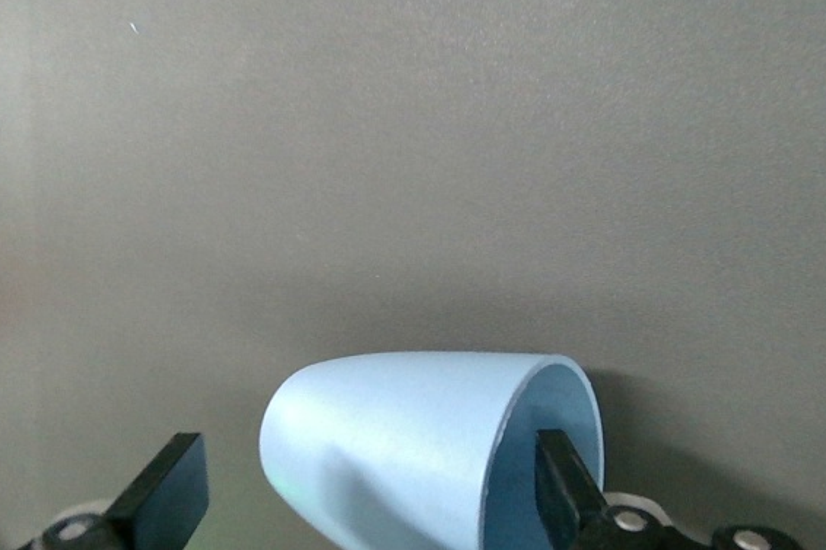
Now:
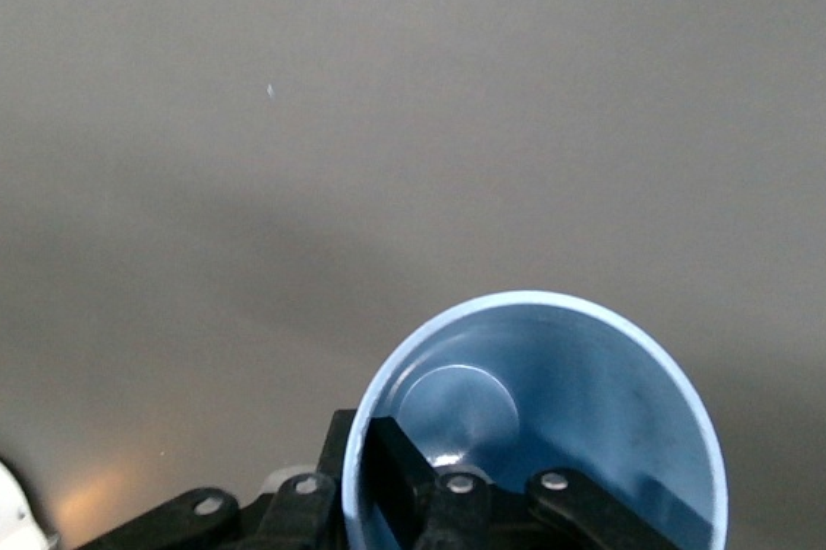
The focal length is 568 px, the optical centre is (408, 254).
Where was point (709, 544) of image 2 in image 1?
moved
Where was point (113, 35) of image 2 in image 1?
[17, 33]
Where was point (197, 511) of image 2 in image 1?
on the gripper
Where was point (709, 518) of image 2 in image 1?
moved
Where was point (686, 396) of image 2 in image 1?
moved
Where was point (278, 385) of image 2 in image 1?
[186, 428]
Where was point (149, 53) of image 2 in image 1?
[42, 37]
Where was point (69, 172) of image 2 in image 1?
[5, 200]
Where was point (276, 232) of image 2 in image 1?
[158, 208]
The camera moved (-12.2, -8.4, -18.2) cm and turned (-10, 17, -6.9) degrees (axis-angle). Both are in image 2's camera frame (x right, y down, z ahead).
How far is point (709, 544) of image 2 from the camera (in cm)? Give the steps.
In image 1: it moved, so can't triangulate
Depth by eye ≈ 12.3 cm
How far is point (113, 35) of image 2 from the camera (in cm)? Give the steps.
In image 1: (17, 33)
Lens distortion: small
Corrected for the turn = (17, 33) rotated by (10, -17, 6.9) degrees = (-330, -278)
Shift in x = -330 − 113 = -443 px
Pixels from centre = -330 − 408 = -738 px
Depth = (focal length × move right − pixels from centre × move ahead) ÷ shift = (568 × (-12.2) − (-738) × (-18.2)) ÷ (-443) = (-6929.6 − 13431.6) ÷ (-443) = -20361.2 ÷ (-443) = 46.0 cm
